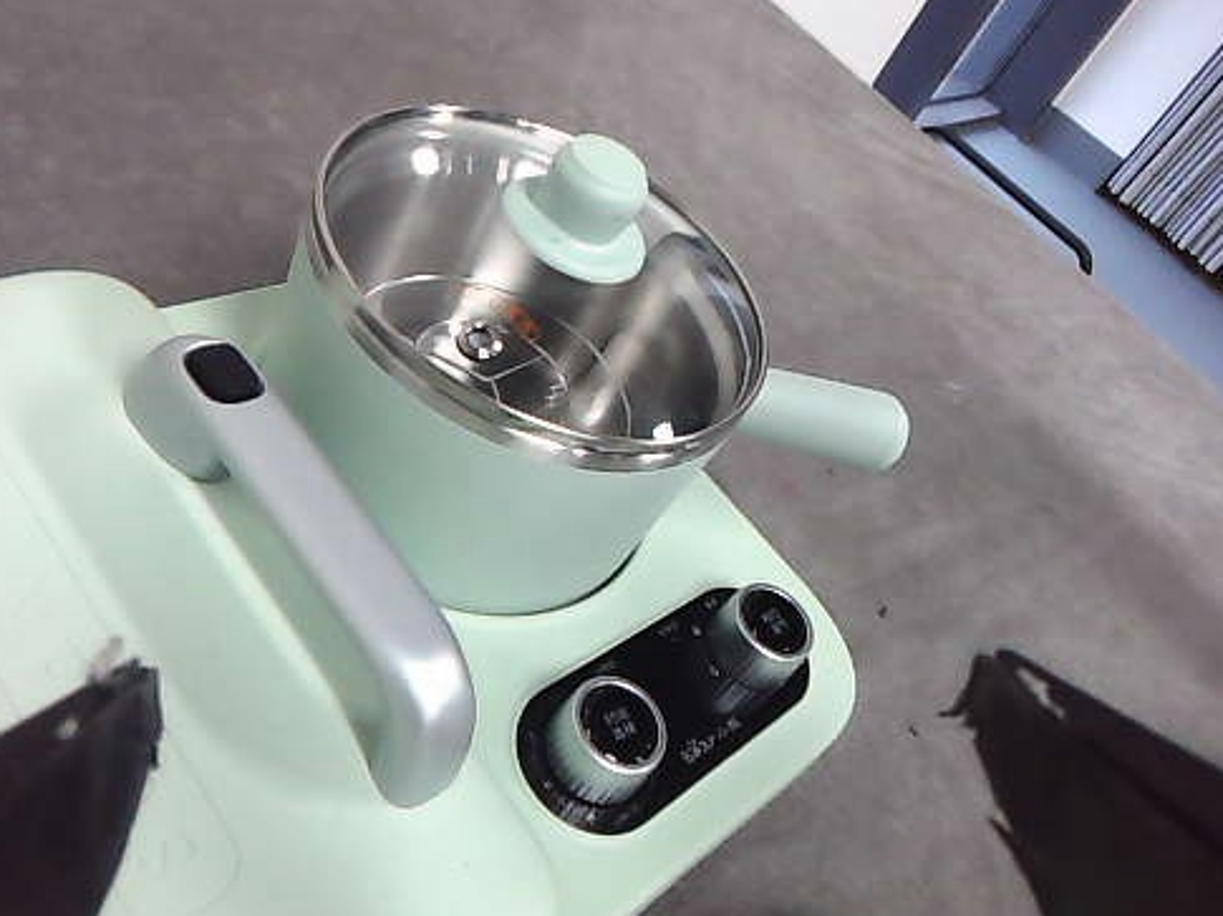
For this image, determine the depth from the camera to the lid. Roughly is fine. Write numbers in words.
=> fourteen inches
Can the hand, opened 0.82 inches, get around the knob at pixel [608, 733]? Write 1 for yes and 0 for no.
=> 0
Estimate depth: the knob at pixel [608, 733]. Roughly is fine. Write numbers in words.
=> fourteen inches
